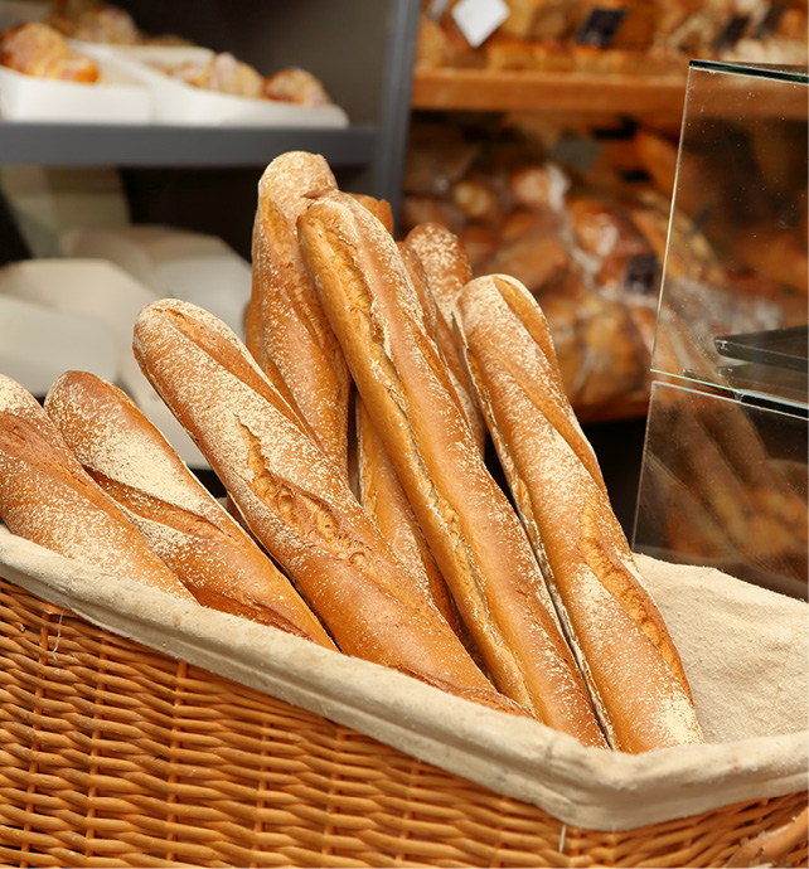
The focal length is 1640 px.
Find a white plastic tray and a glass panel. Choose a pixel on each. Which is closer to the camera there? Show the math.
White plastic tray: pixel (207, 101), depth ≈ 214.5 cm
Glass panel: pixel (740, 236), depth ≈ 135.9 cm
Compare the depths: 135.9 < 214.5
Closer to the camera: glass panel
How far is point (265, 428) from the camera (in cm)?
124.6
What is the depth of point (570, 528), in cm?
127.6
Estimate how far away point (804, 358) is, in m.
1.33
